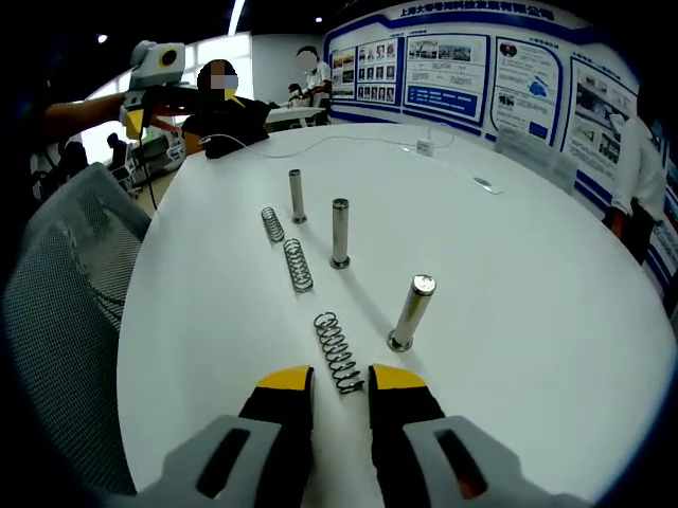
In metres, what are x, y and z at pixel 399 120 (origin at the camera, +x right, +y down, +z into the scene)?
(0.773, -1.922, 2.514)

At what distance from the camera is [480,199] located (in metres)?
0.31

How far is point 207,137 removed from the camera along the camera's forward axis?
1.458 feet

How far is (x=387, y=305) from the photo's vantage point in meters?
0.16

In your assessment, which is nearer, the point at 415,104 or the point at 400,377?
the point at 400,377

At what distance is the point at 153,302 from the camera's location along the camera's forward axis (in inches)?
5.90

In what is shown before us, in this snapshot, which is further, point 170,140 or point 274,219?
point 170,140

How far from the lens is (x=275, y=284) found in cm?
17.2

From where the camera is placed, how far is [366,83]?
8.779 ft

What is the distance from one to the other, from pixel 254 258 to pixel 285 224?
0.06m

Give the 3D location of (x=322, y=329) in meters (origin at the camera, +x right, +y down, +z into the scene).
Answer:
(-0.013, 0.045, 0.143)

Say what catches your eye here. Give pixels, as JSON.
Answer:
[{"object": "mesh chair", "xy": [63, 318]}]

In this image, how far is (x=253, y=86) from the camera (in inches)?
121.79

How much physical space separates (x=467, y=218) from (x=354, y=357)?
9.19 inches

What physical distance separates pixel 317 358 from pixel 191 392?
8.9 cm

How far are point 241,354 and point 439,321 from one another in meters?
0.14

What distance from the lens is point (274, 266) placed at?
0.617ft

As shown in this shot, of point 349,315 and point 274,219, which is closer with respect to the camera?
point 349,315
